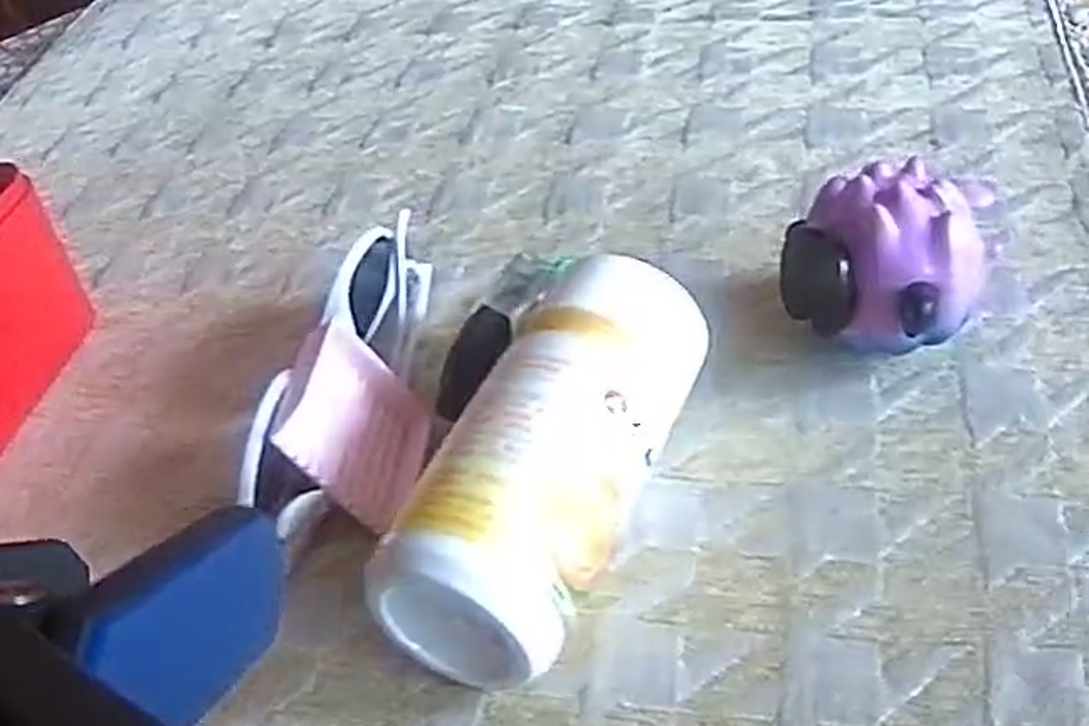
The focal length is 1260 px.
Q: What's the actual width across the purple toy seen at column 883, row 269 (cm)?
A: To grasp the purple toy seen at column 883, row 269, the gripper must open about 5.4 cm.
Q: distance camera the white bottle
In cm, please.
A: The distance between the lens and the white bottle is 25.0 cm.
Q: What's the depth of the purple toy seen at column 883, row 269 in this frame (cm)?
A: The distance between the camera and the purple toy seen at column 883, row 269 comes out to 31.0 cm.
Q: will need to grip the white bottle, how wide is it
In cm, please.
A: Edge to edge, the white bottle spans 4.3 cm.
Q: Estimate the distance that separates the white bottle seen at column 510, row 526 and the purple toy seen at column 883, row 269. In cm, please.
A: Measured in 3D, the distance from the white bottle seen at column 510, row 526 to the purple toy seen at column 883, row 269 is 11.6 cm.
